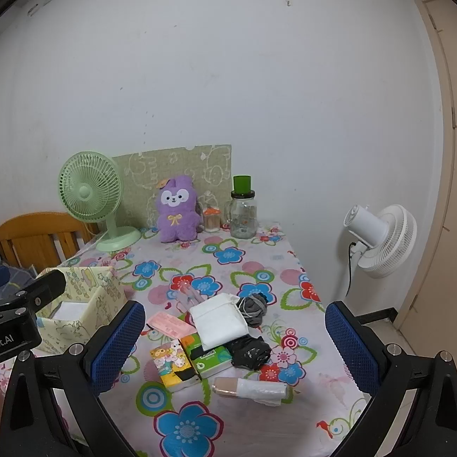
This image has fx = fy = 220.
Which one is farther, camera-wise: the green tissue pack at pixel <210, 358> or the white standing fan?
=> The white standing fan.
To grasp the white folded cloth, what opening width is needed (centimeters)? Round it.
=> 7 centimetres.
